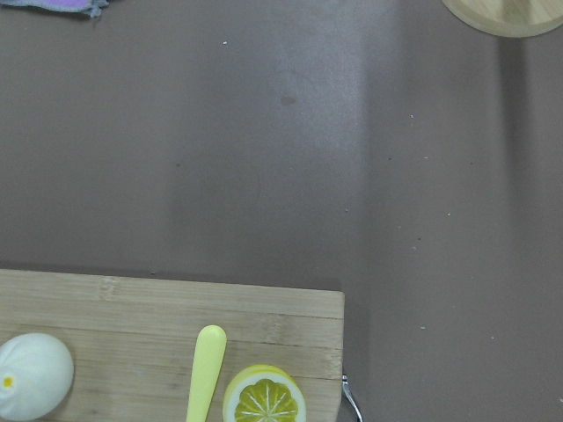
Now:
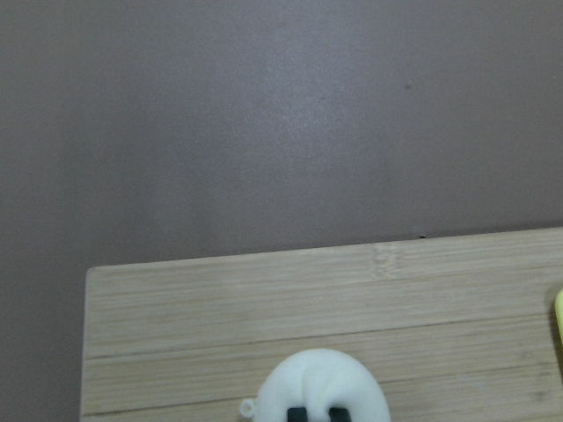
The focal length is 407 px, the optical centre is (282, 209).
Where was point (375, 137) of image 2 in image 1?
[143, 200]
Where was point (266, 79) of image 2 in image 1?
[81, 148]
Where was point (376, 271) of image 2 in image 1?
[99, 294]
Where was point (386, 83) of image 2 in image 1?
[163, 159]
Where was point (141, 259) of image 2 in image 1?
out of view
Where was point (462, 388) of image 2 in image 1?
[128, 372]
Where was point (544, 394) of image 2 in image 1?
[177, 385]
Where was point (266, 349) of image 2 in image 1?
[22, 329]
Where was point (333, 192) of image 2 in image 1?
[104, 234]
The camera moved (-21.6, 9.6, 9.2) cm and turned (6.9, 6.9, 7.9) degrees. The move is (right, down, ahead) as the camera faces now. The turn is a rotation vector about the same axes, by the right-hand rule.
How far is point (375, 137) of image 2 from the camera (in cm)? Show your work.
In image 1: (143, 200)
Lens distortion: small
Corrected for the turn = (143, 200) rotated by (-6.9, -6.9, -7.9) degrees = (88, 274)
Shift in x = 88 − 375 = -287 px
Pixels from centre = 88 − 282 = -194 px
Depth = (focal length × move right − pixels from centre × move ahead) / shift = (407 × (-21.6) − (-194) × 9.2) / (-287) = (-8791.2 − (-1784.8)) / (-287) = -7006.4 / (-287) = 24.4 cm
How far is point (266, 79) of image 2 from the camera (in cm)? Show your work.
In image 1: (81, 148)
Lens distortion: small
Corrected for the turn = (81, 148) rotated by (-6.9, -6.9, -7.9) degrees = (14, 228)
Shift in x = 14 − 266 = -252 px
Pixels from centre = 14 − 282 = -268 px
Depth = (focal length × move right − pixels from centre × move ahead) / shift = (407 × (-21.6) − (-268) × 9.2) / (-252) = (-8791.2 − (-2465.6)) / (-252) = -6325.6 / (-252) = 25.1 cm
